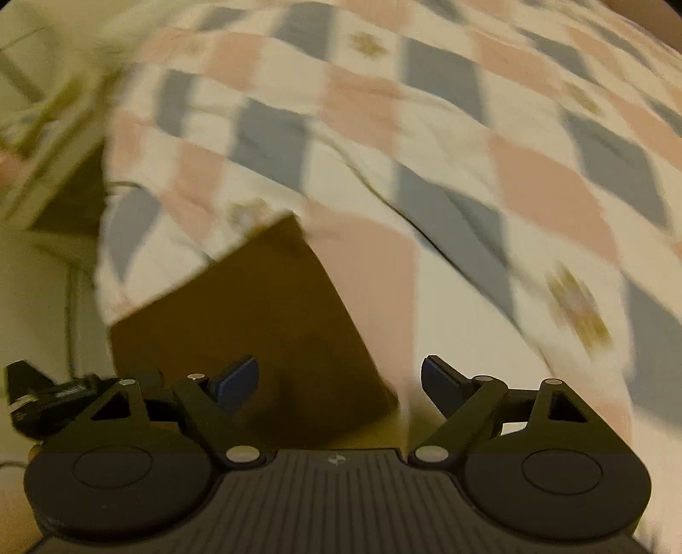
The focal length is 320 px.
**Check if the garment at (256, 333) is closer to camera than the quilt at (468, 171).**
yes

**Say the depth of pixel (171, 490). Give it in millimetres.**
44 millimetres.

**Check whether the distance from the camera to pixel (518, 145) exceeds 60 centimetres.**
no

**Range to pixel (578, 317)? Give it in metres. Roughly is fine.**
It's about 0.22 metres away.

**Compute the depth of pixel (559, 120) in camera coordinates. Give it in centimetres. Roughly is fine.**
Its depth is about 30 centimetres.

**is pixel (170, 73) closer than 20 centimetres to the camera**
no

